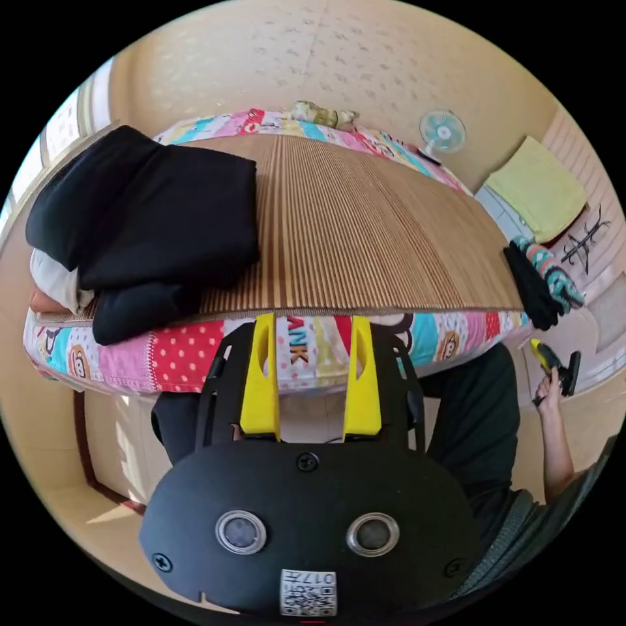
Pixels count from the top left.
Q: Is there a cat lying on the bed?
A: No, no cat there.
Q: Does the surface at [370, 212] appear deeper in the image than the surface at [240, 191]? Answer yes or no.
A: yes
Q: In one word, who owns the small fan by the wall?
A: Unknown
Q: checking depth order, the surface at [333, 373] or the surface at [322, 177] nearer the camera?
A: surface at [333, 373]
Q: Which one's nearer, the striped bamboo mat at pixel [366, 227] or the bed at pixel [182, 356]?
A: bed
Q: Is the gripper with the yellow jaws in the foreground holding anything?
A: No, there is nothing between its open yellow jaws.
